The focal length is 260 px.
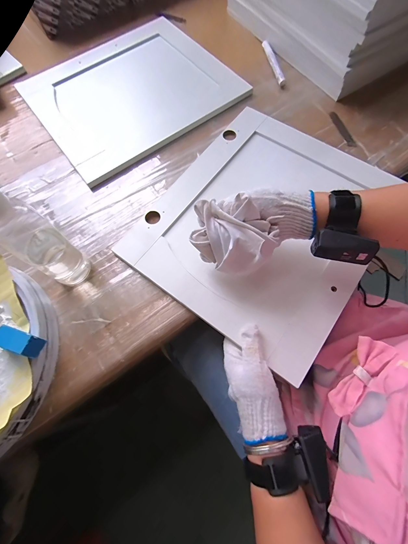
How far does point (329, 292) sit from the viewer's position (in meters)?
0.377

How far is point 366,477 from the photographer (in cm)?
19.9

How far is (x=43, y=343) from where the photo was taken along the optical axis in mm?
325

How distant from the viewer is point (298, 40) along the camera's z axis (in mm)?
526

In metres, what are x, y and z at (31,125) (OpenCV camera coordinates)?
(-0.350, -0.295, 0.520)

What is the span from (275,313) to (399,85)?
0.554 m

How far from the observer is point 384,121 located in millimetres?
506

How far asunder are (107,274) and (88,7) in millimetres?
698

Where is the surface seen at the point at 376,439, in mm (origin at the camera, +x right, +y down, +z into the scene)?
(136, 132, 202)

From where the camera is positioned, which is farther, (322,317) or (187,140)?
(187,140)

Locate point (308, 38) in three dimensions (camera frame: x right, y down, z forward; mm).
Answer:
(205, -457, 503)

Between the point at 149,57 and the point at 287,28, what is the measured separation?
30.5cm

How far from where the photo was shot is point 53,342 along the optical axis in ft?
1.170

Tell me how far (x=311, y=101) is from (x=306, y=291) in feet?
1.385

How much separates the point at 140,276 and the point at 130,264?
0.025 m

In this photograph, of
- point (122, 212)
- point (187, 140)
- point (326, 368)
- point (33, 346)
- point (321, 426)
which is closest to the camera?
point (33, 346)

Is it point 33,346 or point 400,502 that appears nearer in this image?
point 400,502

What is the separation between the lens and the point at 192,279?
0.391 metres

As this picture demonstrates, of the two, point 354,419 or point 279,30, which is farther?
point 279,30

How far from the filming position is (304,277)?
382mm

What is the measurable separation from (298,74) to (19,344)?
2.353ft

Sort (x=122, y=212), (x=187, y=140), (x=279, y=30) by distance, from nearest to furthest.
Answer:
(x=122, y=212)
(x=187, y=140)
(x=279, y=30)

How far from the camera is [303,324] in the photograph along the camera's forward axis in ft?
1.189
